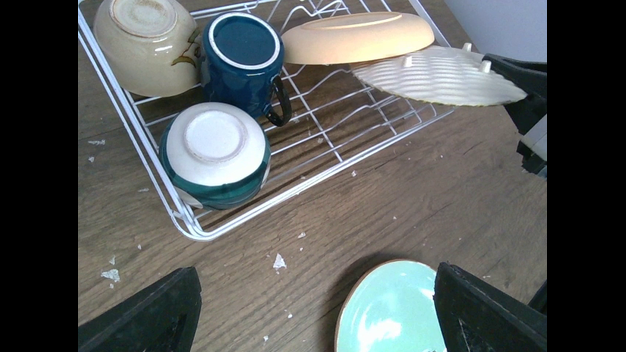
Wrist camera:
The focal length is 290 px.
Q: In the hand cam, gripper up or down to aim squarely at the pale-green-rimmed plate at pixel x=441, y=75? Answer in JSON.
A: {"result": "up"}
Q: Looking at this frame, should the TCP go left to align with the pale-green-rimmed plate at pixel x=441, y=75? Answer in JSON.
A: {"result": false}
